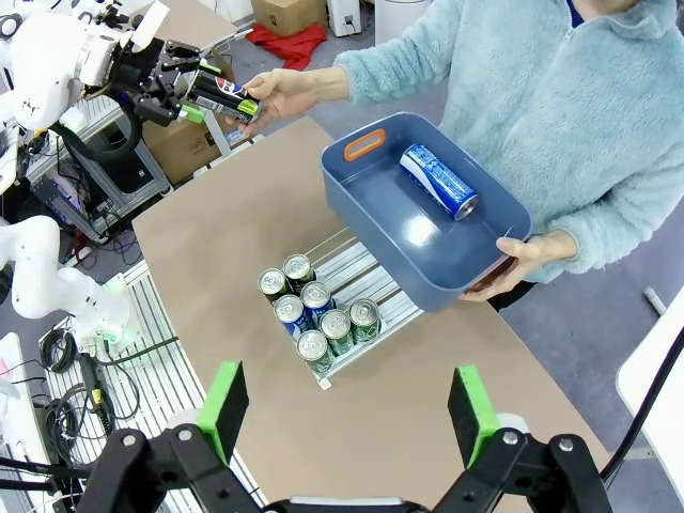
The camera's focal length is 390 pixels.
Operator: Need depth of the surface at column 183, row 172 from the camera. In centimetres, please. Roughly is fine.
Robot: 217 cm
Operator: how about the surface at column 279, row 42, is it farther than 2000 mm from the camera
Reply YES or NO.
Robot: YES
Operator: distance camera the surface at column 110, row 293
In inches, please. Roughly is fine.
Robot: 37 in
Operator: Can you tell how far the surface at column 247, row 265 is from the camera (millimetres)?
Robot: 871 mm
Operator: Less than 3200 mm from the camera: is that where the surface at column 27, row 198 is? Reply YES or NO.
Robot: YES
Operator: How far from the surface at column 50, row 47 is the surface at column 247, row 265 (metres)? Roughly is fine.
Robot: 0.63 m
